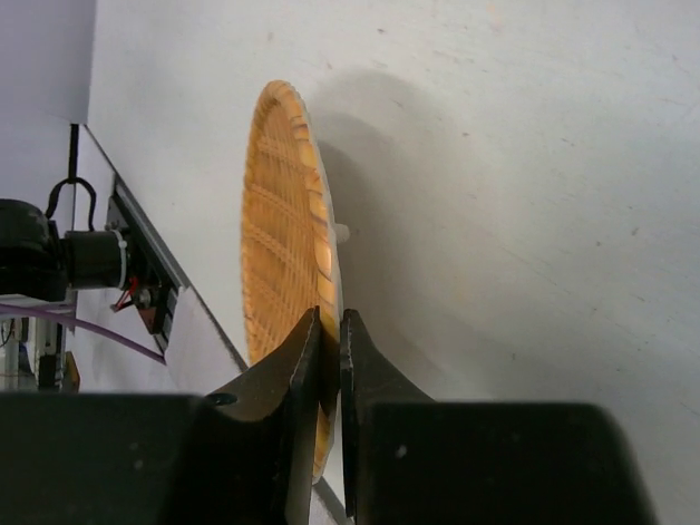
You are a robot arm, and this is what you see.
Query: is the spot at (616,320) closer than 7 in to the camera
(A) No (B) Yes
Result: B
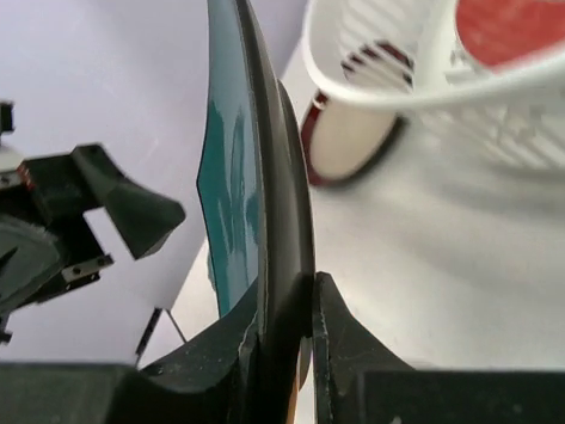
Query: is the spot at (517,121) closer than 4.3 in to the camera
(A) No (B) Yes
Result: A
